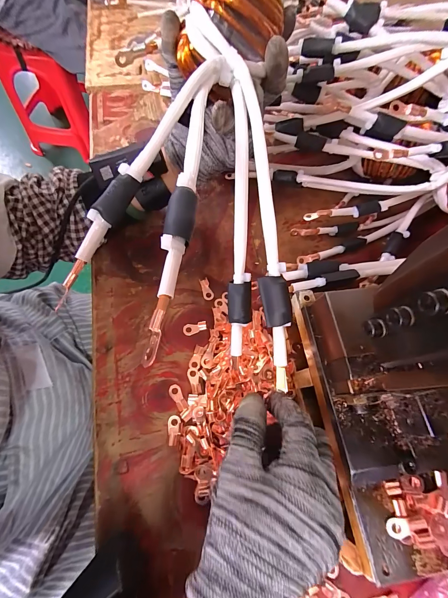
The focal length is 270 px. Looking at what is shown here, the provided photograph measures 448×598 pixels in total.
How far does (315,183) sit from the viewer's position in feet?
1.11

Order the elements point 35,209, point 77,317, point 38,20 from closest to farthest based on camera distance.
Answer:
point 35,209, point 77,317, point 38,20

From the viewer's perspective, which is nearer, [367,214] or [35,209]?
[35,209]

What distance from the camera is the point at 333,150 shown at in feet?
1.03

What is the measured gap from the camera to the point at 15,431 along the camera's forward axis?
27.7cm

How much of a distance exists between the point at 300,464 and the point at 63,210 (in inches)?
11.83

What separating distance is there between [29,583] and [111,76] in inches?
27.64

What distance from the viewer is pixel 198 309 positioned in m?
0.30

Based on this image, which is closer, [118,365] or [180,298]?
[118,365]

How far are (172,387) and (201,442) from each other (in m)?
0.06

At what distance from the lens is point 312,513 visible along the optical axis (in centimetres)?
15.5

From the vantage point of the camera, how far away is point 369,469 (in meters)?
0.20

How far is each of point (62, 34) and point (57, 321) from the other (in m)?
1.02

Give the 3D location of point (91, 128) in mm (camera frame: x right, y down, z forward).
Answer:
(-202, -258, 389)

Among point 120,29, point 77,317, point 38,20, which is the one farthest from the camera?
point 38,20

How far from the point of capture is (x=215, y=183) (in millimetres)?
372

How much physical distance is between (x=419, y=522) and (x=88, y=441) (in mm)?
343

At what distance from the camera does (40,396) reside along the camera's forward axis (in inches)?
11.77

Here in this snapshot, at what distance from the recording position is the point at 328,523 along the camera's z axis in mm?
161

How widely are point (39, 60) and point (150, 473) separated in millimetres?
1343

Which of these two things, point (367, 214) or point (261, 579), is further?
point (367, 214)

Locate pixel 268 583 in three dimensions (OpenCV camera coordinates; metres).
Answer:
(0.021, 0.145, 0.148)

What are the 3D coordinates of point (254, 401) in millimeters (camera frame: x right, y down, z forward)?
(22, 78, 216)
